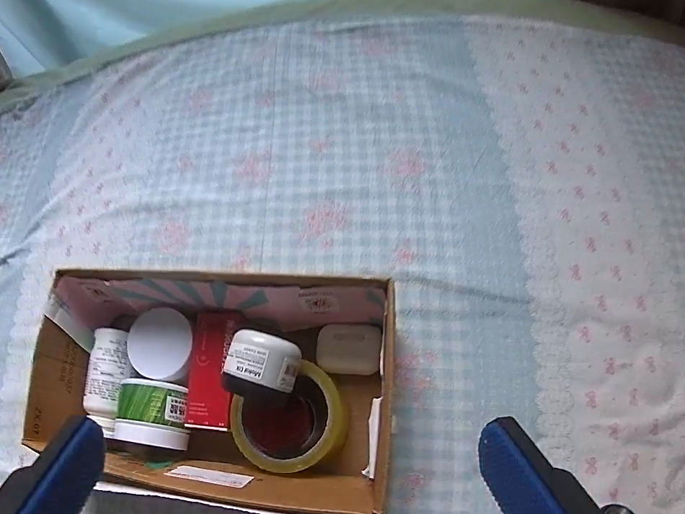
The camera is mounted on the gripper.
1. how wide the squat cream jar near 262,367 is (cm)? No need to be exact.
5 cm
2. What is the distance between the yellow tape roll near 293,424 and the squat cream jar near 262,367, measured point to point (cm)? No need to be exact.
6 cm
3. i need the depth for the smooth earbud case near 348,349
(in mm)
372 mm
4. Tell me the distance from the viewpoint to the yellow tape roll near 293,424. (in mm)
343 mm
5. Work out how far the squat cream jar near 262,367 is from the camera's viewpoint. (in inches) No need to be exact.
12 in
